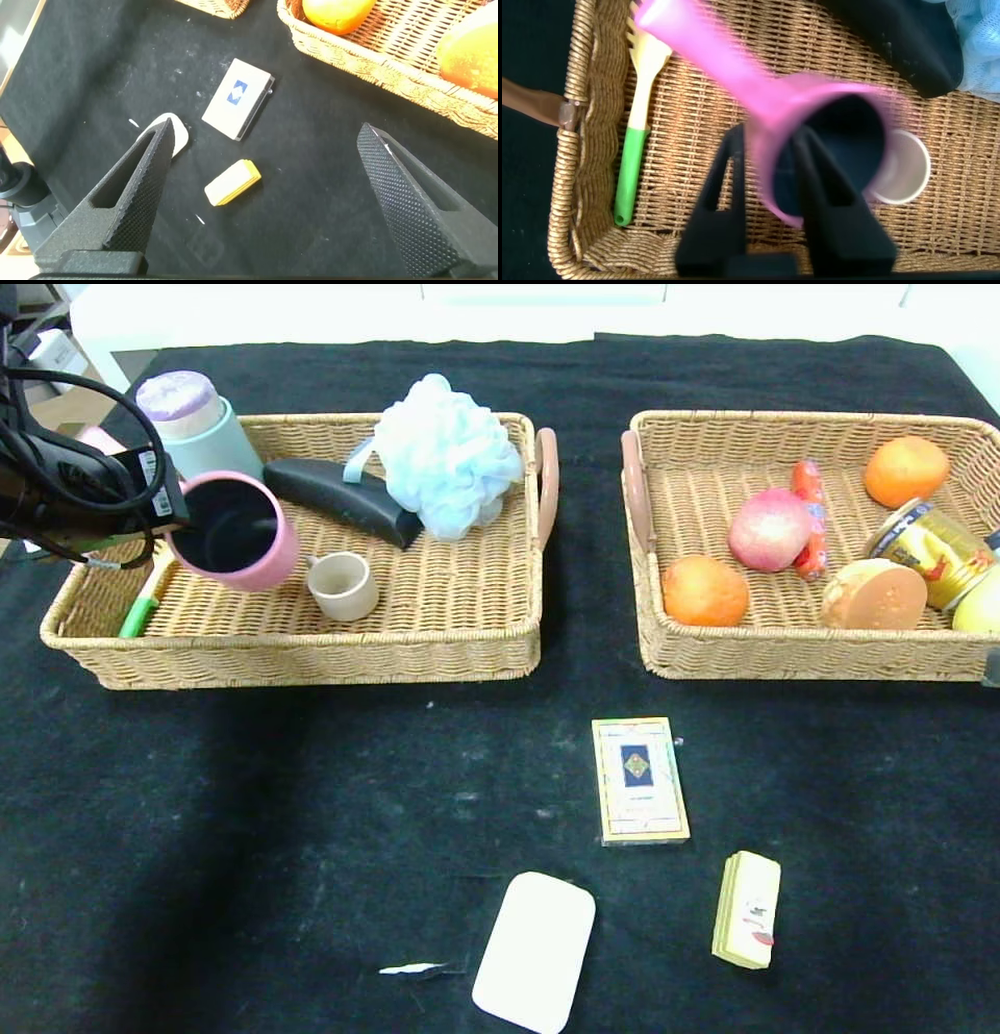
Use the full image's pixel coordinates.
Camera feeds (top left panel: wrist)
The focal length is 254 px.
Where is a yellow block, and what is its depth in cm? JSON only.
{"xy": [232, 183], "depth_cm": 31.1}
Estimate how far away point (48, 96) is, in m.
0.56
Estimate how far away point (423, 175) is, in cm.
9.5
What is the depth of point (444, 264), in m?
0.07
